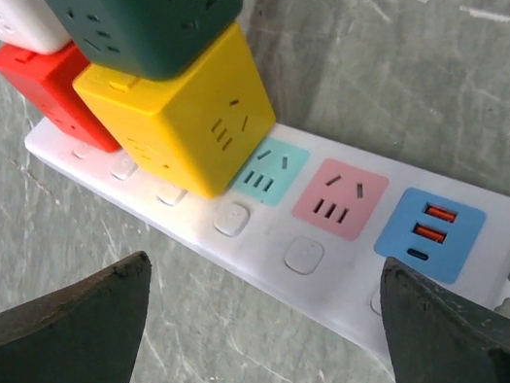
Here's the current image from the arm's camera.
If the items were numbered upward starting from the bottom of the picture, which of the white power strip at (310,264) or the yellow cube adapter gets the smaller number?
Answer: the white power strip
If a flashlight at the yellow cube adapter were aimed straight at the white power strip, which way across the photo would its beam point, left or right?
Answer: right
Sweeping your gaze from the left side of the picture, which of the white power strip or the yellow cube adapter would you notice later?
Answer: the white power strip
